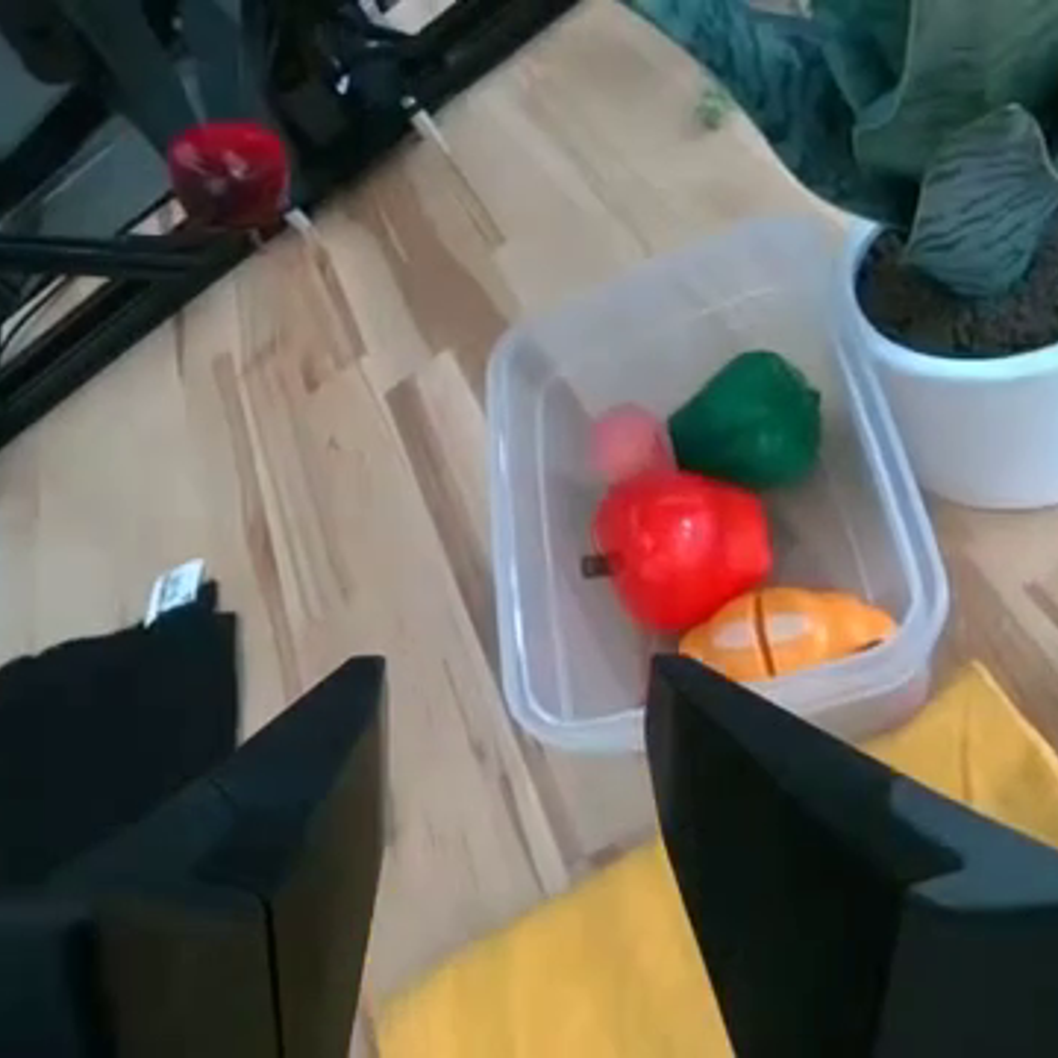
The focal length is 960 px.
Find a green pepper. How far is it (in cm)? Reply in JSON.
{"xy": [745, 427], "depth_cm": 33.9}
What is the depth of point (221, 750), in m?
0.44
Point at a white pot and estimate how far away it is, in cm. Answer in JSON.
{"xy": [1038, 424], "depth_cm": 27.6}
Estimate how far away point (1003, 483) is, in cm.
30.3
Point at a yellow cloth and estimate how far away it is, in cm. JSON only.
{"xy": [580, 985], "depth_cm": 29.8}
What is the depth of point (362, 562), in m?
0.46
